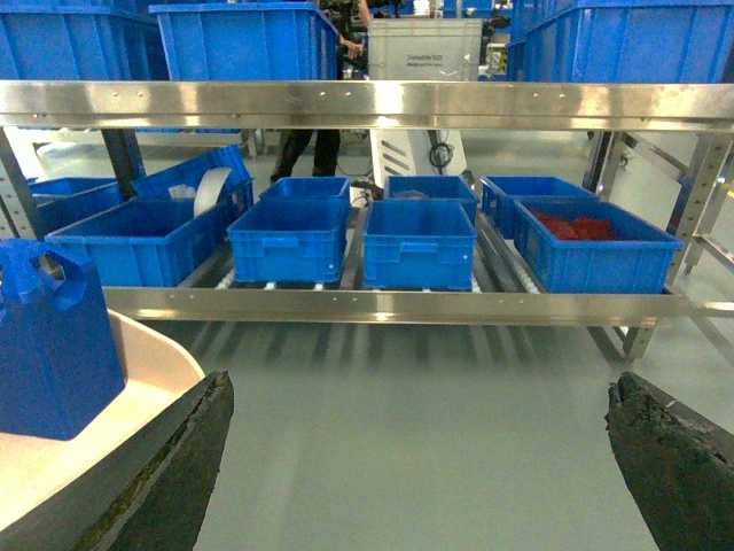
Looking through the camera, point (297, 242) is about 131 cm away.
The distance between the lens and point (215, 161) is 173 cm.
Looking through the camera, point (226, 250) is about 159 cm away.
